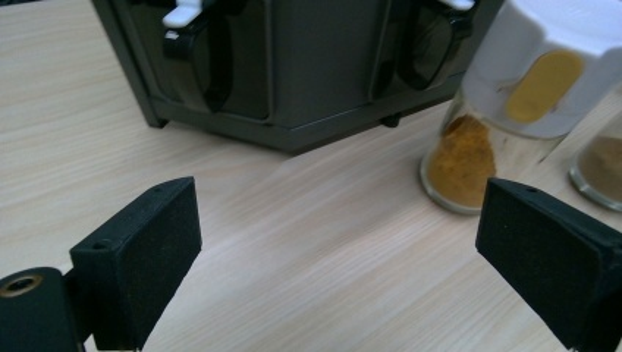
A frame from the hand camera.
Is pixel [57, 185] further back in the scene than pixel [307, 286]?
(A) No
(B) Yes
B
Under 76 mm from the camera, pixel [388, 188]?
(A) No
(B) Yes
A
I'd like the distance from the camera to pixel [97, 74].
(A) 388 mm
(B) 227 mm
B
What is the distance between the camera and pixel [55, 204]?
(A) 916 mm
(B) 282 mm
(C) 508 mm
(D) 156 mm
D
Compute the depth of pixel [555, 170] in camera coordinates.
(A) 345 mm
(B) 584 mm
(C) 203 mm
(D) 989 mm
C
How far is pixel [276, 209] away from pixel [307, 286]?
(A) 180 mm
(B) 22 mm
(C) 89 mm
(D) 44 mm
D
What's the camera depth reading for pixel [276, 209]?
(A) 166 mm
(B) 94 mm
A
